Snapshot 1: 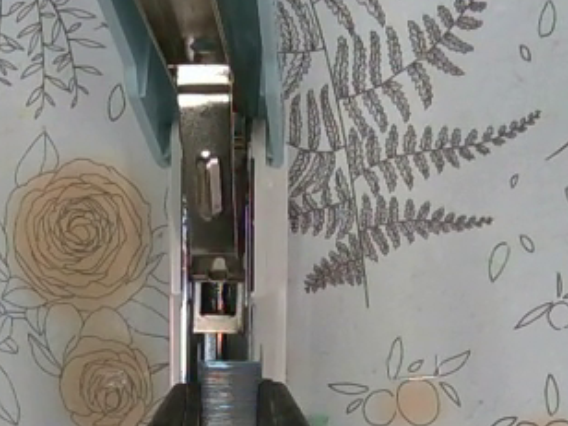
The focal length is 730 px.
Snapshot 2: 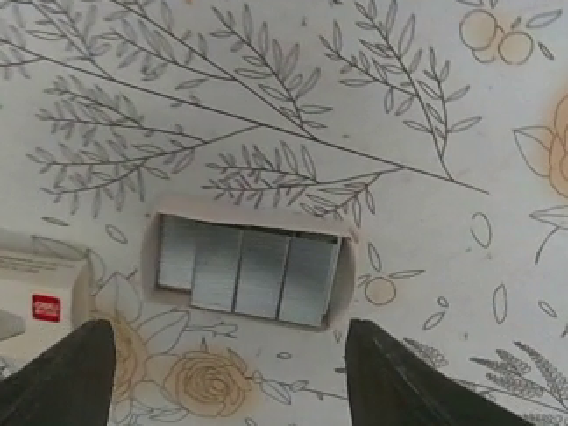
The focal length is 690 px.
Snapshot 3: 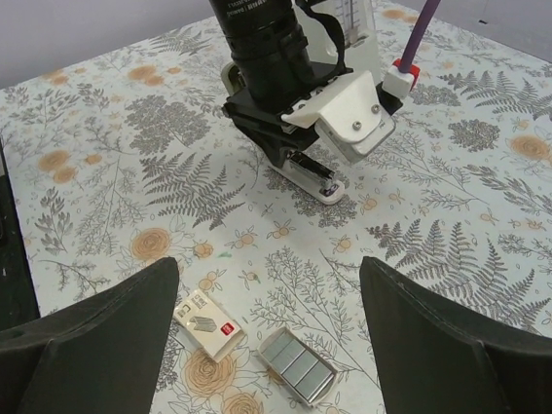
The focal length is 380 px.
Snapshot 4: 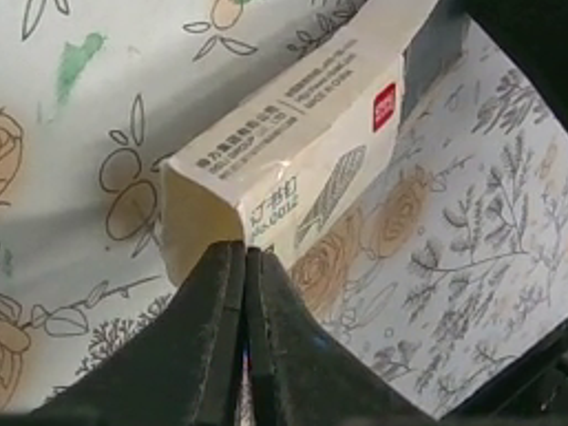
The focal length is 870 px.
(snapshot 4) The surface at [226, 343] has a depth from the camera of 3.9 inches.
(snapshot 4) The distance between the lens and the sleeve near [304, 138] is 5.9 inches.
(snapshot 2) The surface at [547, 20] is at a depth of 6.8 inches.
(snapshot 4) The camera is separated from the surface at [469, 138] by 10.9 inches.
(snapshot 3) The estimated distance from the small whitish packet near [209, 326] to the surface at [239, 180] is 7.2 inches.
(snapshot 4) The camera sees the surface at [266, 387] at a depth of 3.4 inches.
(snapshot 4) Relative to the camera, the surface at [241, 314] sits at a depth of 4.4 inches.
